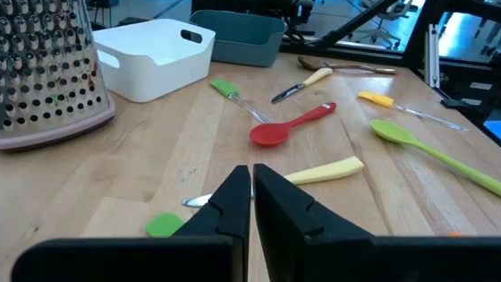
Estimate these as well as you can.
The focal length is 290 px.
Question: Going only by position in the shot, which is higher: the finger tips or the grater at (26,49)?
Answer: the grater at (26,49)

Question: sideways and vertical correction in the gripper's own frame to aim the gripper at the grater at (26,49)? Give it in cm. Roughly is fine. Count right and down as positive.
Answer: (-21, -3)

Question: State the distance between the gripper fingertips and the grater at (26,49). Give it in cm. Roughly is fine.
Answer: 29

